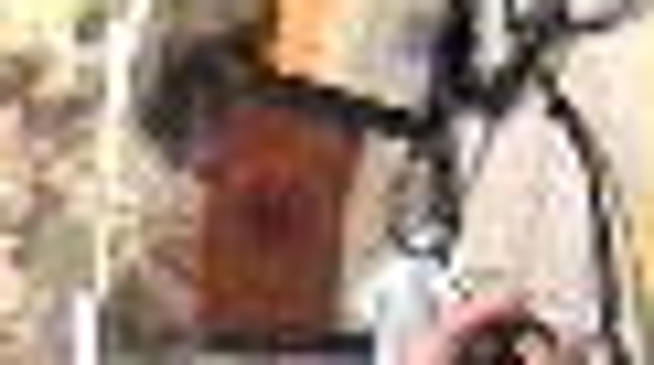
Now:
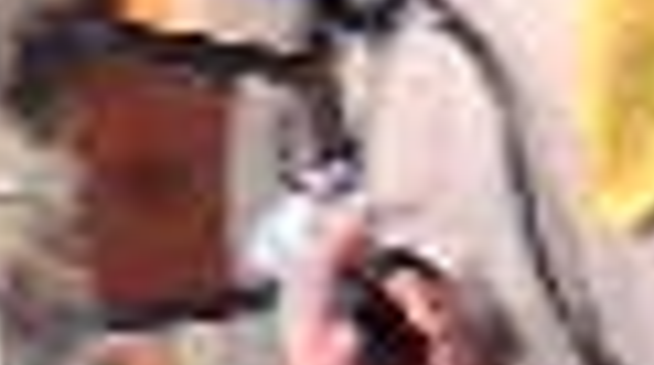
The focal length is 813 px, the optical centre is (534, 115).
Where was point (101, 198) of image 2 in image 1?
[221, 226]
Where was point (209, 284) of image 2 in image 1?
[312, 325]
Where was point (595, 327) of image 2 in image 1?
out of view
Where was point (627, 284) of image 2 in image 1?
out of view
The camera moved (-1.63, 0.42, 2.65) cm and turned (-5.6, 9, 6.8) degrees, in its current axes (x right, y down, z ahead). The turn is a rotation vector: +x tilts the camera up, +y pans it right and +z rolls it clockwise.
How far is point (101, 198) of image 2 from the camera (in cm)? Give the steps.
Match in image 1: (221, 226)
Lens distortion: too large to triangulate
Estimated depth ≈ 95.4 cm
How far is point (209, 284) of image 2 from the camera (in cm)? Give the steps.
Match in image 1: (312, 325)
Lens distortion: too large to triangulate
Estimated depth ≈ 103.9 cm
